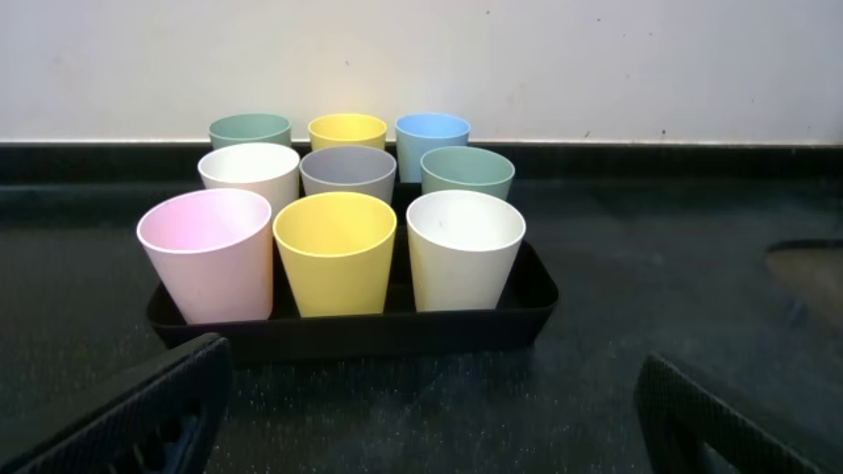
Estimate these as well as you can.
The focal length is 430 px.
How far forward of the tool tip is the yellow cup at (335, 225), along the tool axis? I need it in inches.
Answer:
approx. 7.7 inches
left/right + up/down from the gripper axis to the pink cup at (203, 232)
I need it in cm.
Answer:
left by 15.2 centimetres and down by 4.9 centimetres
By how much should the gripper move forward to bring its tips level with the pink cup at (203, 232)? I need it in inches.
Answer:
approx. 6.9 inches
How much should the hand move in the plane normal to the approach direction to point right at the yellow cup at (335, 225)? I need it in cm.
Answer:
left by 6.6 centimetres and down by 5.1 centimetres
